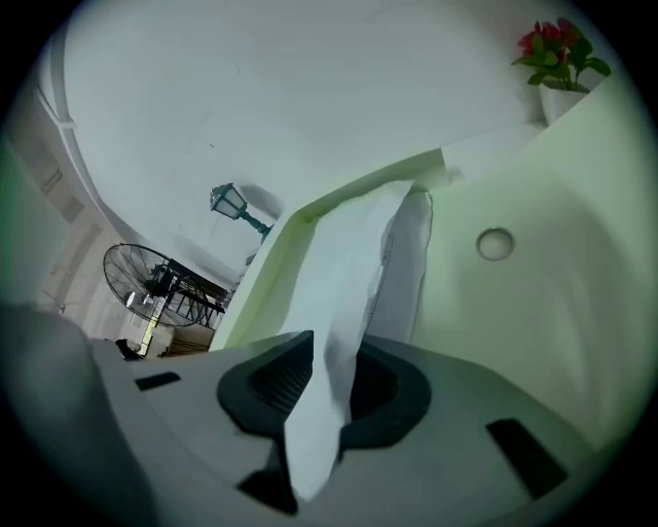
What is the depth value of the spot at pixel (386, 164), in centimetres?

The spot at pixel (386, 164) sits about 12.8 centimetres away.

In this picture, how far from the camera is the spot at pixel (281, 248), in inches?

7.6 inches from the camera.

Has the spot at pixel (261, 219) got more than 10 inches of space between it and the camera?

yes

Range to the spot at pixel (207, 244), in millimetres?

636 millimetres.

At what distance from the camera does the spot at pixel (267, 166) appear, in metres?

Maybe 0.272 metres.

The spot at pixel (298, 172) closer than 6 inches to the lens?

no

